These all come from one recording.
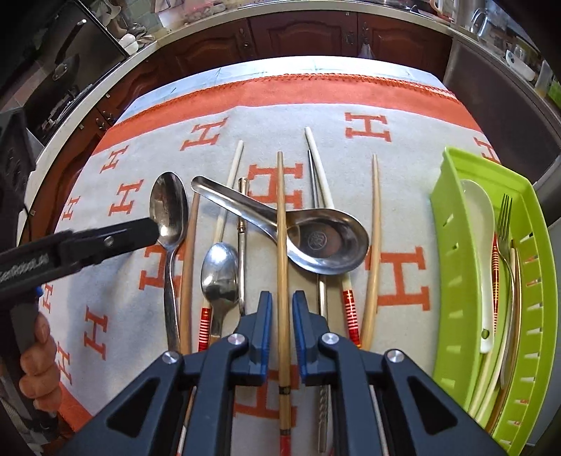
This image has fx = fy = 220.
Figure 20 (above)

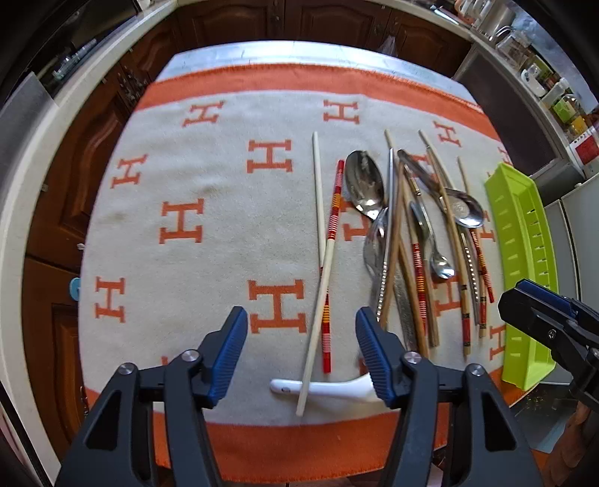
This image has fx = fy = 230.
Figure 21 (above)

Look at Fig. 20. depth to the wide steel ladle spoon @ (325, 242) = 12.9 centimeters.
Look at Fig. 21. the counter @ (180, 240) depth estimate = 19.2 centimeters.
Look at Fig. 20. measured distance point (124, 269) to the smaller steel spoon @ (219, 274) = 10.5 centimeters.
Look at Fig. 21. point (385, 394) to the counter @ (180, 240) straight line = 19.8 centimeters.
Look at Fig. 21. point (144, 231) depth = 19.2 centimeters.
